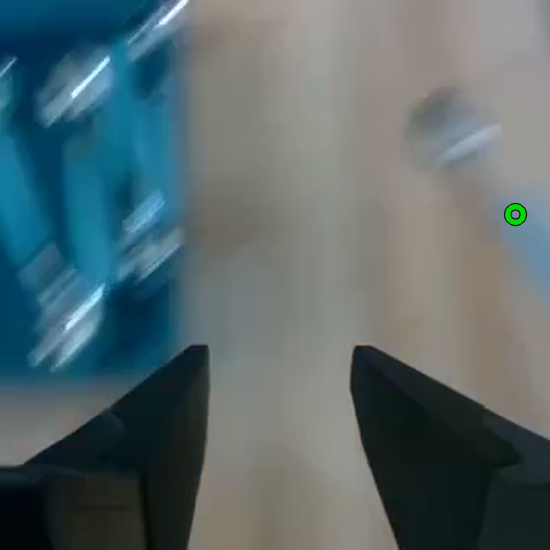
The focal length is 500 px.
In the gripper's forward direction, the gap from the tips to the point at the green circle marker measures 14.5 centimetres.
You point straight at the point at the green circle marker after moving 12.8 centimetres right and 0.2 centimetres up.
